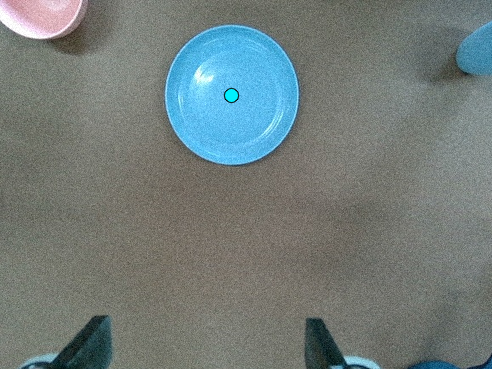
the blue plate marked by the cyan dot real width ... 20.3 centimetres
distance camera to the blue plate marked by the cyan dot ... 50.9 centimetres
